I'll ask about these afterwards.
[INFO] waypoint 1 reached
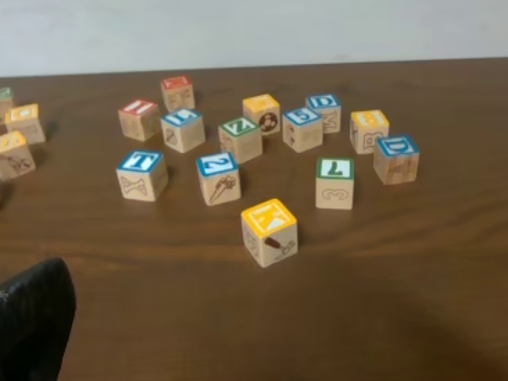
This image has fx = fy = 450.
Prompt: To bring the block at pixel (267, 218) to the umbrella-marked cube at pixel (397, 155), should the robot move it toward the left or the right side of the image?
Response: right

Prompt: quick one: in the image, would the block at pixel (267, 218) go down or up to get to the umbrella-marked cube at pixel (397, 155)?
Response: up

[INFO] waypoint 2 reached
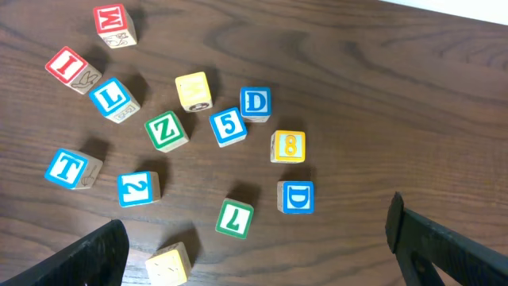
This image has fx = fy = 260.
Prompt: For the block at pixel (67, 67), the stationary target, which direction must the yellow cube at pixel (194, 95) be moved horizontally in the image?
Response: left

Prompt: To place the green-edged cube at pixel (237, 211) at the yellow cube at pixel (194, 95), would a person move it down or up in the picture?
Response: up

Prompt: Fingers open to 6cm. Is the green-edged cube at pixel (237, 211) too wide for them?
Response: No.

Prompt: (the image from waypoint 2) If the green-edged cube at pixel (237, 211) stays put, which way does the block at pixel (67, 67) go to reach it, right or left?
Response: right

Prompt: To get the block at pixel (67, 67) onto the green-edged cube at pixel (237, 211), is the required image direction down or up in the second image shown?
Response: down

